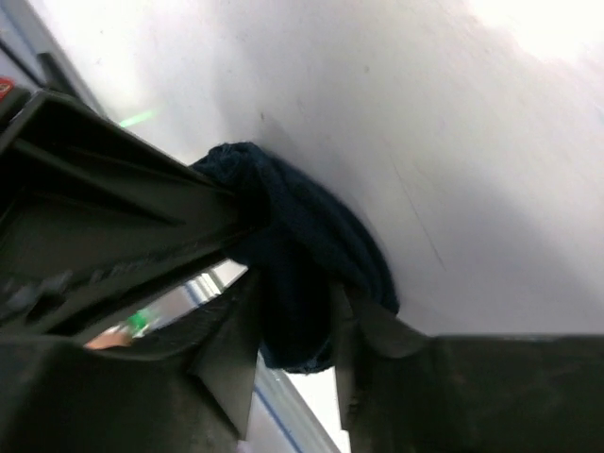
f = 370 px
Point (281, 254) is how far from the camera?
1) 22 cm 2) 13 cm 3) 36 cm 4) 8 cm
2
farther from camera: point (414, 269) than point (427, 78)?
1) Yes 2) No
1
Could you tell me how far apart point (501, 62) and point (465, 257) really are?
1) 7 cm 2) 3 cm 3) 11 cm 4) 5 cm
4
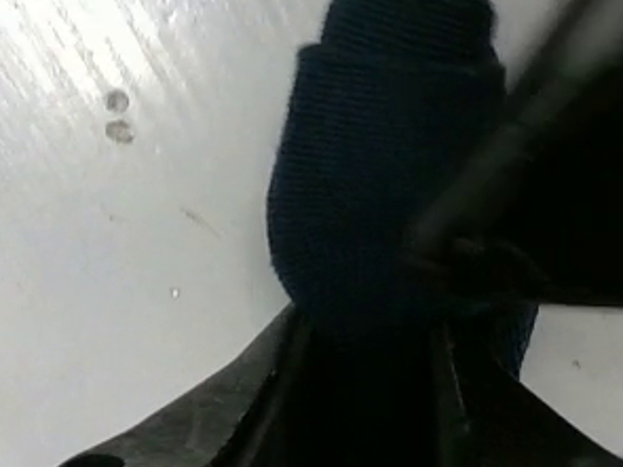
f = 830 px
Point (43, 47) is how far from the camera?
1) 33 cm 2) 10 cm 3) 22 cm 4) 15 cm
4
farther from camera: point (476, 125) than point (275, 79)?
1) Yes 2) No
2
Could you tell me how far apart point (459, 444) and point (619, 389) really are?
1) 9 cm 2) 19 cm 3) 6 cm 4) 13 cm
1
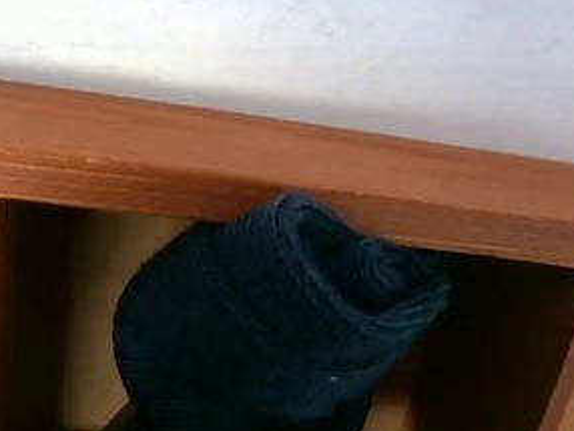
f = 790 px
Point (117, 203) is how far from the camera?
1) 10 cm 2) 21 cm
1
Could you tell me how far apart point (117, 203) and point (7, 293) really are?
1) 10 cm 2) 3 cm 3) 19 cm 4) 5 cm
2
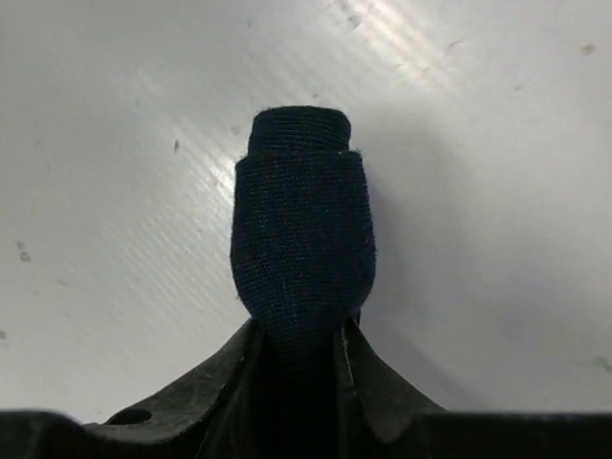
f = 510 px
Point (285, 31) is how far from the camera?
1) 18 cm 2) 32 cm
1
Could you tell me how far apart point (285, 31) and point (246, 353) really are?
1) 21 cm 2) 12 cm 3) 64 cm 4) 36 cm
2
